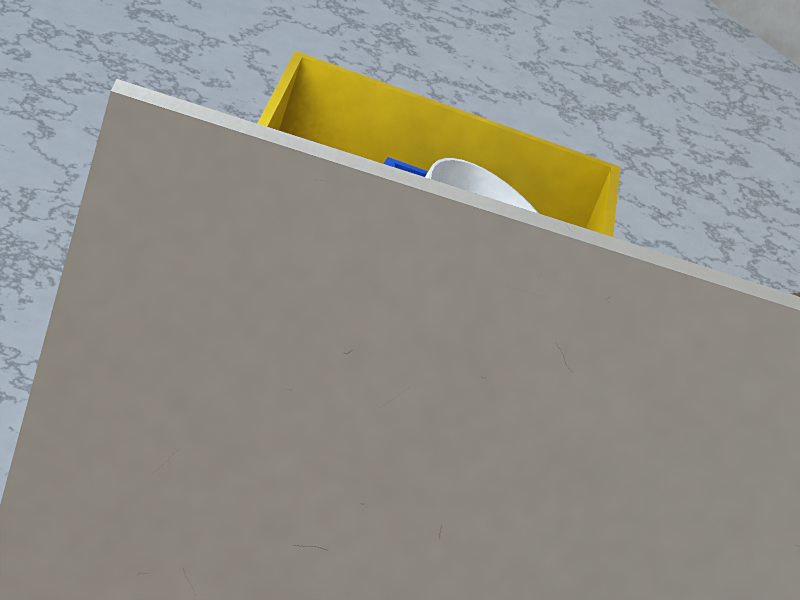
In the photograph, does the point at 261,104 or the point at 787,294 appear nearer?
the point at 787,294

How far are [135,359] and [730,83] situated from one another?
170.38 inches

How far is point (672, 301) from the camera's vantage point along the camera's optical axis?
136.2 cm

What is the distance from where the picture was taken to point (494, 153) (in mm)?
2315

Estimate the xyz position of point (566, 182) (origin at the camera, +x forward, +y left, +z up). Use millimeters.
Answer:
(2320, -194, 137)

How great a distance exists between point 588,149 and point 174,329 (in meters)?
3.55

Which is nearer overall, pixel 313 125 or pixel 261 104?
pixel 313 125

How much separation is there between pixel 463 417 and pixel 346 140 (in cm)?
95.9

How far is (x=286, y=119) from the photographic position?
2332 millimetres

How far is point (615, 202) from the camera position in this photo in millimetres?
2227

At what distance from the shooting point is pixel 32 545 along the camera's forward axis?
1.50m

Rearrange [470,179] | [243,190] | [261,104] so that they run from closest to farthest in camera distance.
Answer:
1. [243,190]
2. [470,179]
3. [261,104]

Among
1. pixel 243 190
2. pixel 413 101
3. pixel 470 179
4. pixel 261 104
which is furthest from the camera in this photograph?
pixel 261 104

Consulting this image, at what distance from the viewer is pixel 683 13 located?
591.2 centimetres

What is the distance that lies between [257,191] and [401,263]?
4.33 inches

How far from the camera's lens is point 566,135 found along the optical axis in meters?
4.90

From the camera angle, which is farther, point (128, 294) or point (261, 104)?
point (261, 104)

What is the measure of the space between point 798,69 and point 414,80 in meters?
1.46

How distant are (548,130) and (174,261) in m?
3.58

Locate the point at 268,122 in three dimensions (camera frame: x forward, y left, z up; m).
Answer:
(2.125, 0.140, 0.189)

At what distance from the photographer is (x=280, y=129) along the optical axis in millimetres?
2339

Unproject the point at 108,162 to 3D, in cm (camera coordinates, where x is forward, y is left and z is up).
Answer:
(134.0, 19.6, 9.2)

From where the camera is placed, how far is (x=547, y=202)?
7.661ft
